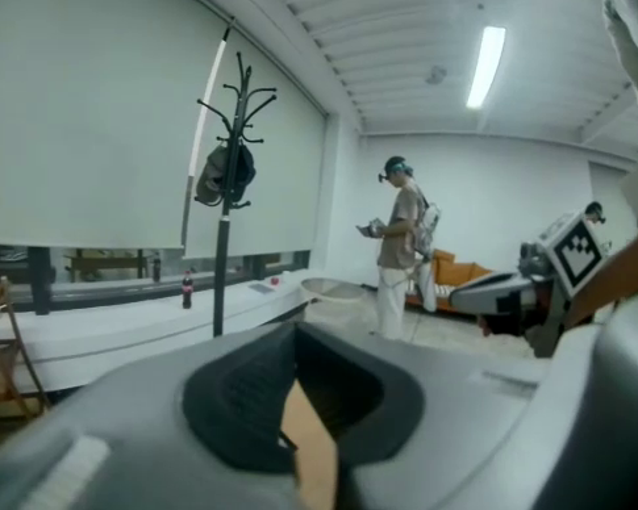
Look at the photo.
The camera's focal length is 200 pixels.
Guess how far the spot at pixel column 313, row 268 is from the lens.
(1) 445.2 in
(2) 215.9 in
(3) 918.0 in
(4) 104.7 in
4
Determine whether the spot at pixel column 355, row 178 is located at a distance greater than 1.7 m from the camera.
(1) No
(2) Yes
2
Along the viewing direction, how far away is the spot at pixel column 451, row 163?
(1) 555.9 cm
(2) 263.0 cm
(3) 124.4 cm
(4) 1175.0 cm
2
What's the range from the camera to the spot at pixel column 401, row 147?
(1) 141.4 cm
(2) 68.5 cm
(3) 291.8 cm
3
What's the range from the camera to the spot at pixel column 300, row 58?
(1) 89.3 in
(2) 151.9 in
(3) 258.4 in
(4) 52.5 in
4
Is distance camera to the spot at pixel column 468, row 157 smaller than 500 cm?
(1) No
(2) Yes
2
